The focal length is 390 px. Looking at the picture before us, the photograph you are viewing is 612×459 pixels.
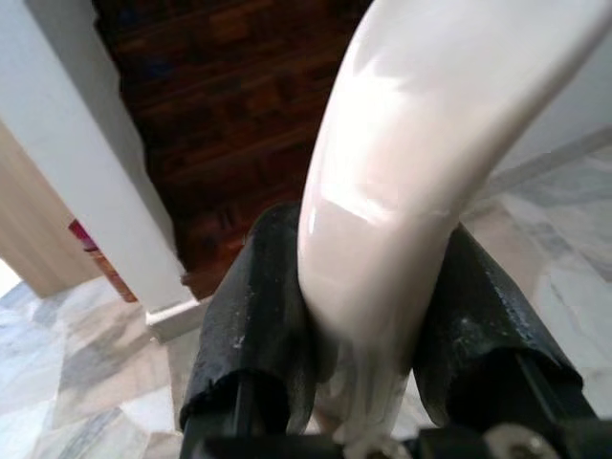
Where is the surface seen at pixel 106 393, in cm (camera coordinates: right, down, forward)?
(-52.0, 43.7, 100.0)

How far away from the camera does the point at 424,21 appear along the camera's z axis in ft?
0.23

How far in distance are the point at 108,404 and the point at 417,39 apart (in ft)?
3.77

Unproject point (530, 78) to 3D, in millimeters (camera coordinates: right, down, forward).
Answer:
(37, -25, 64)

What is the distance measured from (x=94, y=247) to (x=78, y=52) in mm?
535

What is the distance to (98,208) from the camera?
85.7cm

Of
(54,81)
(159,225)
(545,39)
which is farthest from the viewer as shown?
(159,225)

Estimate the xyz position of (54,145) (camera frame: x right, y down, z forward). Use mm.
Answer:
(-518, -164, 789)

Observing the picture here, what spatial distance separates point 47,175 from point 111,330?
57.2 centimetres

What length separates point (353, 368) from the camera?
0.07 m

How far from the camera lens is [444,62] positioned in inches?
2.74

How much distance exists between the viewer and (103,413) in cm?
95.7

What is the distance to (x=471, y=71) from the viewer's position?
2.66 inches

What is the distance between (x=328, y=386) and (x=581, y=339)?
97.5 centimetres

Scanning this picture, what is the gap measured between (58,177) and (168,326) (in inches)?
18.67

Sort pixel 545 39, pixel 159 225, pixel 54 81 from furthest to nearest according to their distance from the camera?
pixel 159 225, pixel 54 81, pixel 545 39

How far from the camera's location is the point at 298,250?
2.43 inches

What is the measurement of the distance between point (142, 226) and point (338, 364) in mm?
923

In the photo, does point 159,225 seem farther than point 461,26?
Yes

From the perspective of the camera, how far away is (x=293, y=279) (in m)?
0.06

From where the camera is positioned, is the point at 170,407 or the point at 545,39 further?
the point at 170,407

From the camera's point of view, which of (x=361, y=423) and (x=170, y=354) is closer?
(x=361, y=423)

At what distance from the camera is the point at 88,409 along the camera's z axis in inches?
38.41
